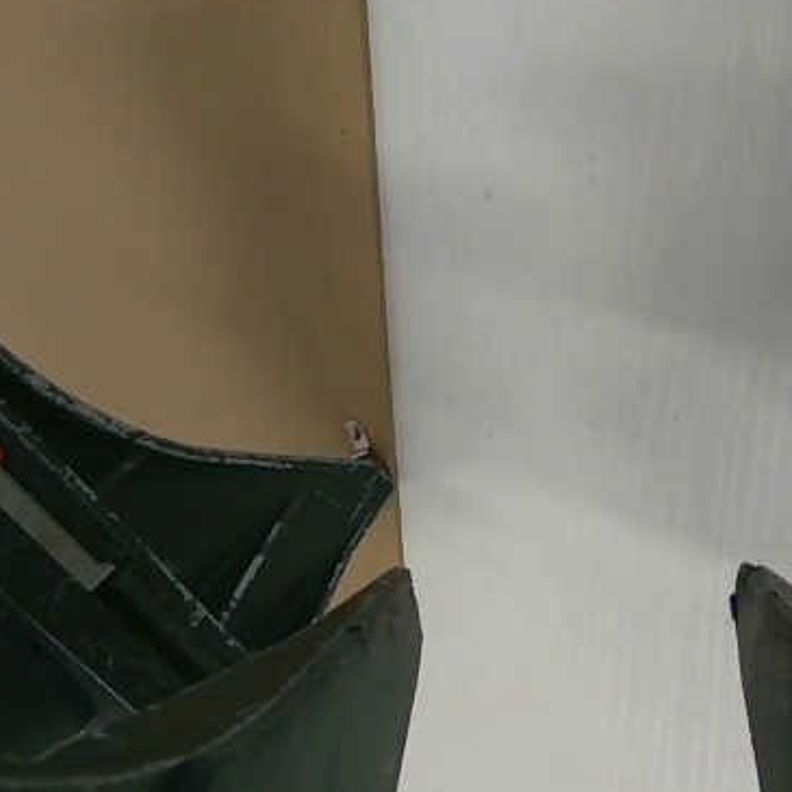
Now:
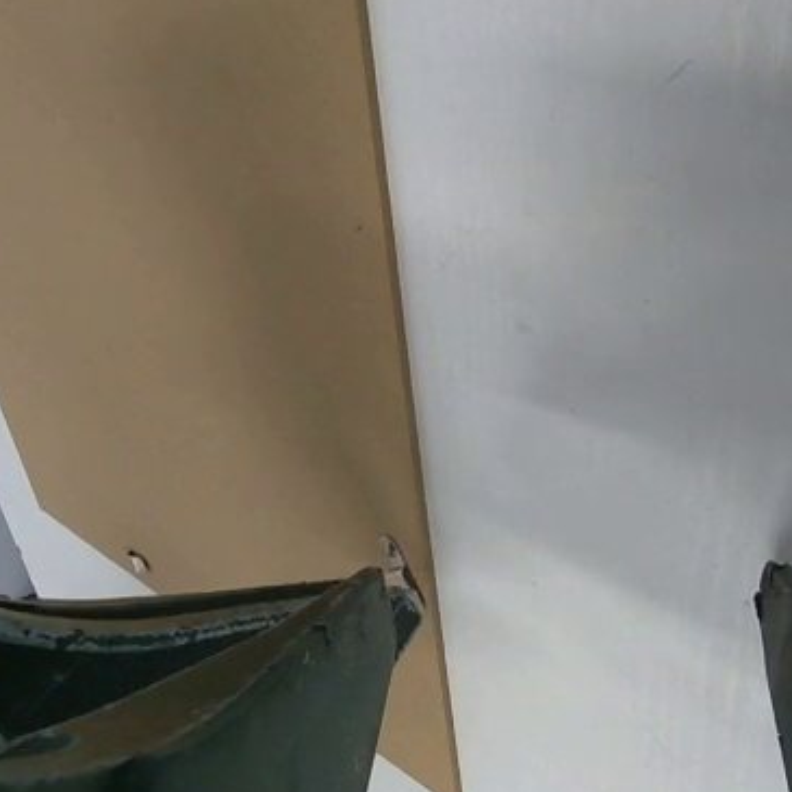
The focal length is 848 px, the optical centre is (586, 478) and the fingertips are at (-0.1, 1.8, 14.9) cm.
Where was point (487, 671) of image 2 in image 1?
[443, 536]
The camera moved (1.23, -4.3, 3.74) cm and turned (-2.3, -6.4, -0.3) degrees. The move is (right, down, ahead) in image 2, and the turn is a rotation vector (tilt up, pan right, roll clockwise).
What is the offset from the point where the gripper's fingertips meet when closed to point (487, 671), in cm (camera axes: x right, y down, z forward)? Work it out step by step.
Same point in image 1: (443, 536)
Lens distortion: small
Corrected for the turn = (443, 536) rotated by (2.3, 6.4, 0.3) degrees = (539, 501)
Parallax in y = 501 − 671 = -170 px
Pixels from centre = 501 − 478 = 23 px
Depth = (focal length × move down − pixels from centre × move ahead) / parallax = (848 × (-4.3) − 23 × 3.74) / (-170) = (-3646.4 − 86.02) / (-170) = -3732.42 / (-170) = 22.0 cm
Right of the camera = (x − centre x) × depth / focal length = (487 − 586) × 22.0 / 848 = -2.6 cm
Down from the camera = (y − centre y) × depth / focal length = (671 − 478) × 22.0 / 848 = 5.0 cm
Offset = (right, down, depth) − fingertips = (-2.6, 5.0, 22.0) − (-0.1, 1.8, 14.9) = (-2.5, 3.2, 7.1) cm
Between the fingers? no
